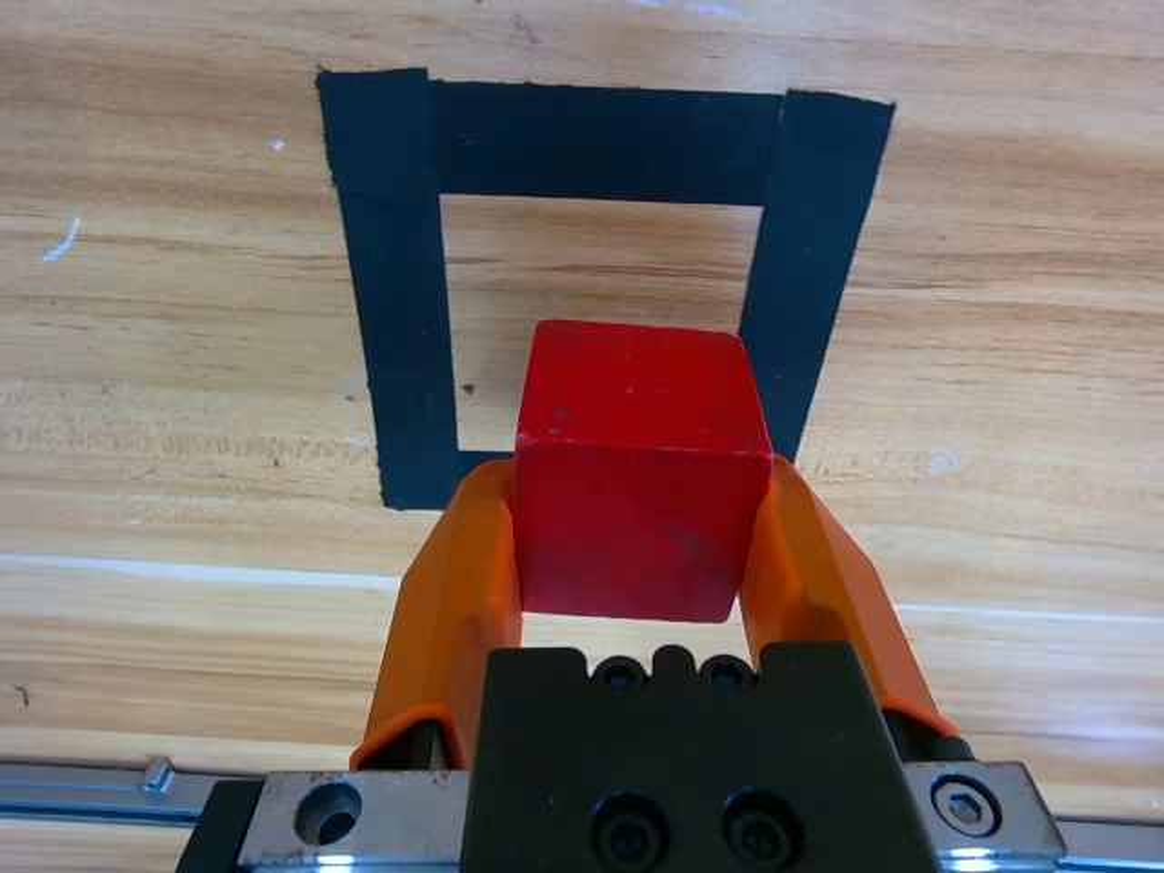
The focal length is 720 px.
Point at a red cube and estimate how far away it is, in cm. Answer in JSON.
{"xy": [644, 450], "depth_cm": 11.5}
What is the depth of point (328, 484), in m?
0.183
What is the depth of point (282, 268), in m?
0.148
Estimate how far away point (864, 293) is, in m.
0.147
